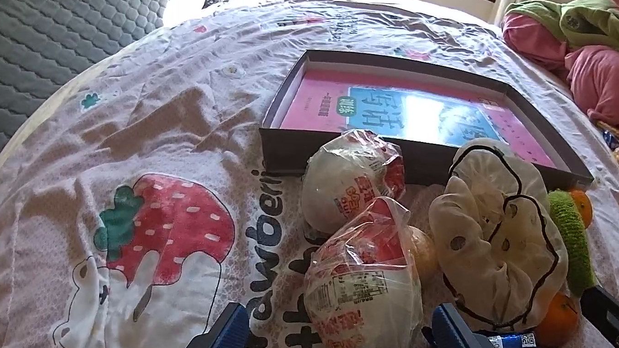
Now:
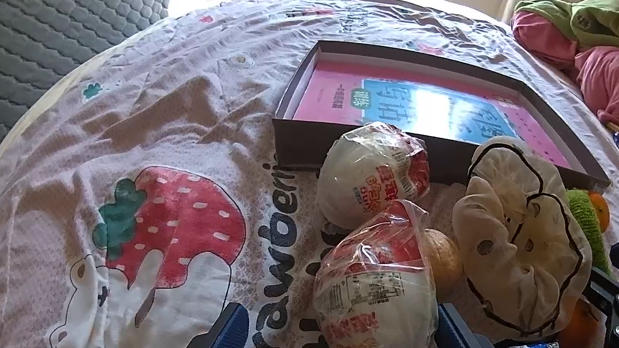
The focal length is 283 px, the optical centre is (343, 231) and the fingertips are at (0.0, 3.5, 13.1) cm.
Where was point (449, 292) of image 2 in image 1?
[427, 286]
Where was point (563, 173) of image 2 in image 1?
[545, 173]
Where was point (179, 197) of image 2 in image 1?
[174, 202]
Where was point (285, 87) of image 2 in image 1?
[272, 96]
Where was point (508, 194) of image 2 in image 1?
[486, 195]
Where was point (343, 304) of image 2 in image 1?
[331, 303]
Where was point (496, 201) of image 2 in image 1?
[471, 200]
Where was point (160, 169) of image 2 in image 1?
[156, 176]
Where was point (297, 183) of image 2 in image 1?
[283, 187]
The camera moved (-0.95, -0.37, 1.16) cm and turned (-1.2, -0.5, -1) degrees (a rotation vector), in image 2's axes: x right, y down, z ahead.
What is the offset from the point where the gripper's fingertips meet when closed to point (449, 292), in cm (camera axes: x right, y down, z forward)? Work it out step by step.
In image 1: (427, 286)
Lens distortion: too large to triangulate
Estimated depth ~ 13.3 cm
Right of the camera ~ 5.4 cm
Down from the camera ~ 3.1 cm
From the fingertips = (right, down, depth) - fingertips = (5.4, 3.1, 13.3) - (0.0, 3.5, 13.1) = (5.4, -0.4, 0.2) cm
Between the fingers? no
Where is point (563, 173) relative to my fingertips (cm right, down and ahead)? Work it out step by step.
In image 1: (545, 173)
Lens distortion: too large to triangulate
Estimated depth ~ 17.4 cm
Right of the camera ~ 17.8 cm
Down from the camera ~ -4.6 cm
From the fingertips = (right, down, depth) - fingertips = (17.8, -4.6, 17.4) - (0.0, 3.5, 13.1) = (17.8, -8.1, 4.3) cm
Between the fingers? no
